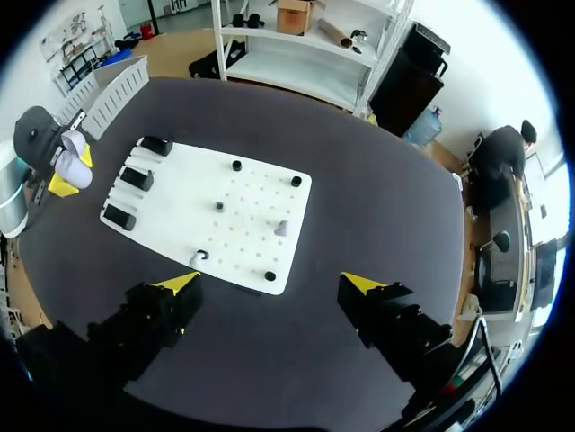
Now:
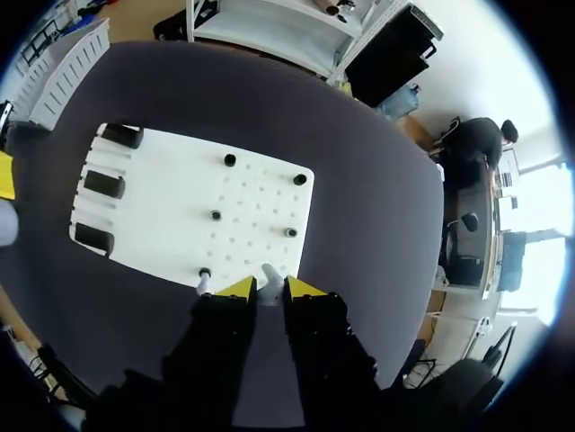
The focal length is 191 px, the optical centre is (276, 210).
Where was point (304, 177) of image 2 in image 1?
[299, 179]
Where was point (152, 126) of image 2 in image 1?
[178, 140]
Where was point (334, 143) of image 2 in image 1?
[333, 153]
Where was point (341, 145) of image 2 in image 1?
[341, 155]
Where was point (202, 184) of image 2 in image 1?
[212, 184]
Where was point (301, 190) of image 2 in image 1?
[297, 191]
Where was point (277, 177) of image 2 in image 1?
[276, 180]
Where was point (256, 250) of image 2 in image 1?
[251, 240]
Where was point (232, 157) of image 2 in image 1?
[238, 163]
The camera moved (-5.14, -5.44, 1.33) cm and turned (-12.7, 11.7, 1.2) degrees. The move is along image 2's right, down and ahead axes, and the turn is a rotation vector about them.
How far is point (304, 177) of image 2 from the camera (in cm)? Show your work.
Same point in image 1: (299, 179)
Lens distortion: small
Without the rotation = (299, 179) rotated by (12.7, -11.7, -1.2) degrees = (259, 133)
Shift in x = 259 - 304 = -45 px
Pixels from centre = 259 - 276 = -17 px
Depth = (focal length × move right - pixels from centre × move ahead) / shift = (191 × (-5.14) - (-17) × 1.33) / (-45) = (-981.74 - (-22.61)) / (-45) = -959.13 / (-45) = 21.3 cm
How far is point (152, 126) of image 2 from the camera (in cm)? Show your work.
Same point in image 1: (178, 140)
Lens distortion: too large to triangulate
Depth by eye ≈ 18.1 cm
